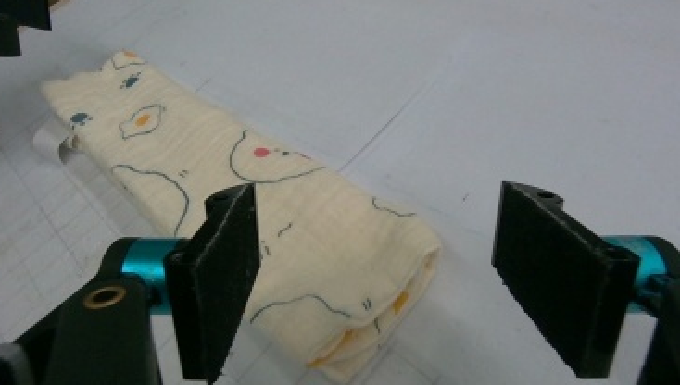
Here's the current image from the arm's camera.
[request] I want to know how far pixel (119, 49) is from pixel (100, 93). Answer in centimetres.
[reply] It comes to 11.1 centimetres.
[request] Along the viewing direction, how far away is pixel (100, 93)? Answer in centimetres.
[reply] I'd say 27.1 centimetres.
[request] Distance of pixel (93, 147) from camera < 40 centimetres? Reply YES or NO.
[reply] YES
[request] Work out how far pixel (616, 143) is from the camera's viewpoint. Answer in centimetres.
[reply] The depth is 17.7 centimetres.
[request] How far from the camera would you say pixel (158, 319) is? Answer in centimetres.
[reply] 18.0 centimetres or so.
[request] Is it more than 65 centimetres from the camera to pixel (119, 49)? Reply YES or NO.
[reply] NO
